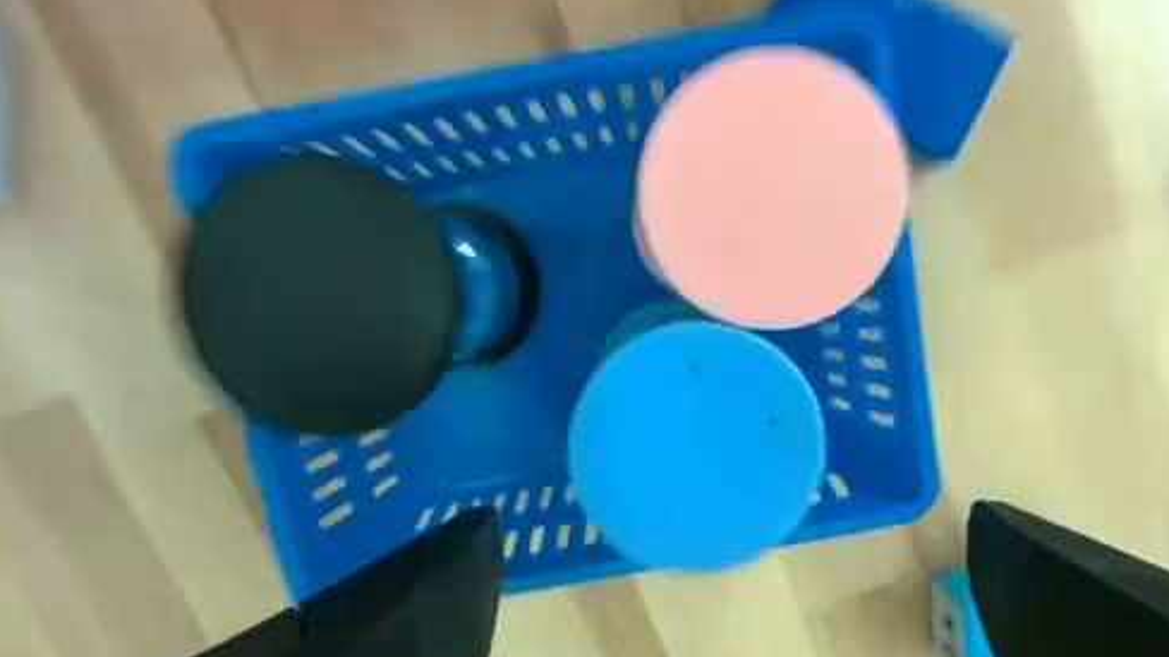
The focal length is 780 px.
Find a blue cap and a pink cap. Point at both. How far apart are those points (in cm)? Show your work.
Blue cap: pixel (700, 444), depth ≈ 13.4 cm
Pink cap: pixel (772, 185), depth ≈ 12.7 cm
Gap across the image ≈ 4.4 cm
Depth gap = 13.4 − 12.7 = 0.7 cm
Straight-line distance = √(gap across the image² + depth gap²) = √(4.4² + 0.7²) = 4.5 cm
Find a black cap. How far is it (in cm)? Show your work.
Pixel: (315, 293)
Edges: (303, 433), (393, 180)
Span in pixels = √((393 − 303)² + (433 − 180)²) = 269 px
Physical span ≈ 4.5 cm
Distance from the camera = focal length × physical span ÷ span in pixels = 780 × 4.5 ÷ 269 = 13.0 cm
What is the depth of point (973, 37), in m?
0.206
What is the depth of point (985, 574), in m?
0.101
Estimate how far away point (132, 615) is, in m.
0.241
